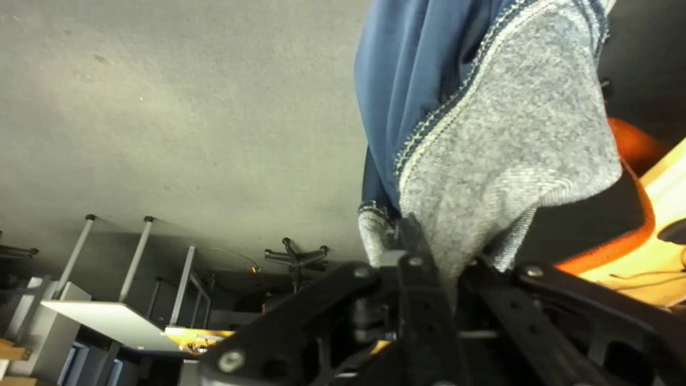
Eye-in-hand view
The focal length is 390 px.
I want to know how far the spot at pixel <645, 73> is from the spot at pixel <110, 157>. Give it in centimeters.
Around 304.8 cm.

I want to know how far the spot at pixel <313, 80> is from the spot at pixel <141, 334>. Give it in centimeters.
Around 328.8 cm.

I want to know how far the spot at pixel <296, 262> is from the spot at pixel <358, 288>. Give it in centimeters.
Around 359.5 cm.

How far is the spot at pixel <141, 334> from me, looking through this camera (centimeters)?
Around 387.0 cm.

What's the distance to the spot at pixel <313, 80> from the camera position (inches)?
Around 77.6 in.

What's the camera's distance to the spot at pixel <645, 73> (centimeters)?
Around 183.0 cm.

